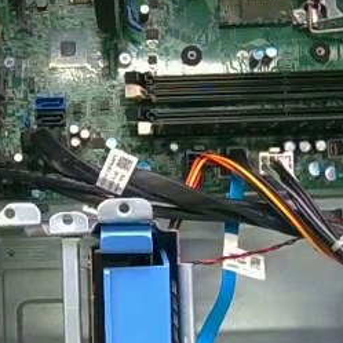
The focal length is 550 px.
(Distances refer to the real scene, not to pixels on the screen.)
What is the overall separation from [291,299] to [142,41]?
0.580 ft

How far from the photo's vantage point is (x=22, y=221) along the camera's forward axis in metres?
0.168

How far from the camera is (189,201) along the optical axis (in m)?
0.253

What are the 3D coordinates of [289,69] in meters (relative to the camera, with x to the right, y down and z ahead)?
(0.068, -0.058, 0.329)

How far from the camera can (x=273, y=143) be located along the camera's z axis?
0.314 m

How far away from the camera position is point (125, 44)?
322 millimetres

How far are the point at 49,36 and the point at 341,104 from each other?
17.1 centimetres

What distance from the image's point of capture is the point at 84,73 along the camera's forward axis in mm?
317

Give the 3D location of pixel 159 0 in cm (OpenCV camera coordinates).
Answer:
(-0.8, -9.9, 32.8)

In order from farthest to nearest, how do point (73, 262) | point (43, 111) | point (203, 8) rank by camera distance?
1. point (203, 8)
2. point (43, 111)
3. point (73, 262)

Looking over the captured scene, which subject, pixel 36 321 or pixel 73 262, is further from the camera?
pixel 36 321

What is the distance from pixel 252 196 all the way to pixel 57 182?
0.101 metres

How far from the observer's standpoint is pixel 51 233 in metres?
0.168

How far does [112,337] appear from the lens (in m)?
0.168

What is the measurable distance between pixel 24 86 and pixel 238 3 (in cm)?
13.3

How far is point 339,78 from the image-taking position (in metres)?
0.324

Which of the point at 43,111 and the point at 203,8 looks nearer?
the point at 43,111
